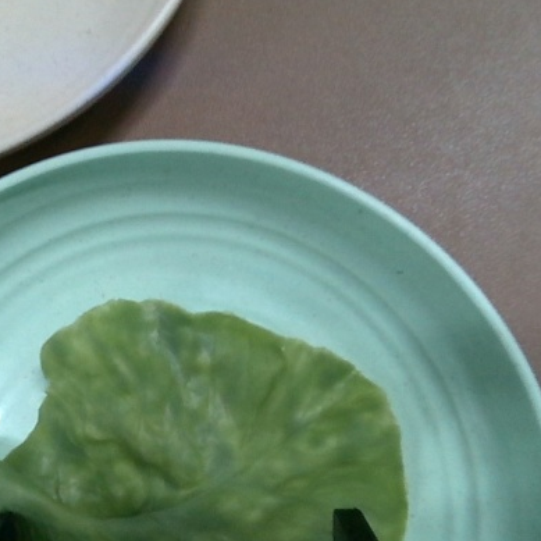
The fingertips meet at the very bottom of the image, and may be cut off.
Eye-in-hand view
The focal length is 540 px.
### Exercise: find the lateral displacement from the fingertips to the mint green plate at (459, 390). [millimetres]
right 76 millimetres

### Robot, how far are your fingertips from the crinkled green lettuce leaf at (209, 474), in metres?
about 0.027 metres

